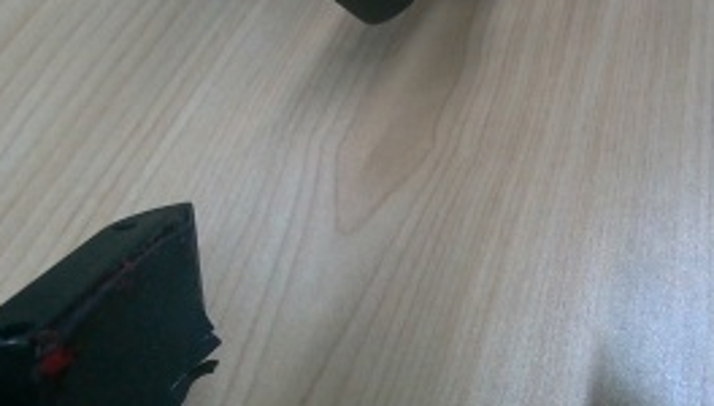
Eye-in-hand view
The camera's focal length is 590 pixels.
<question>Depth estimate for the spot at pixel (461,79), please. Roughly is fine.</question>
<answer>16 cm</answer>
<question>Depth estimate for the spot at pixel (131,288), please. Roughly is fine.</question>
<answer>7 cm</answer>
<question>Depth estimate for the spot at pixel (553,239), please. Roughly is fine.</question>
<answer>13 cm</answer>
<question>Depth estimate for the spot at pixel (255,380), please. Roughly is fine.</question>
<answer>12 cm</answer>
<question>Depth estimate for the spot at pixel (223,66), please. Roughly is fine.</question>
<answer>17 cm</answer>
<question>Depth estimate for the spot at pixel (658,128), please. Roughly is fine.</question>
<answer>14 cm</answer>
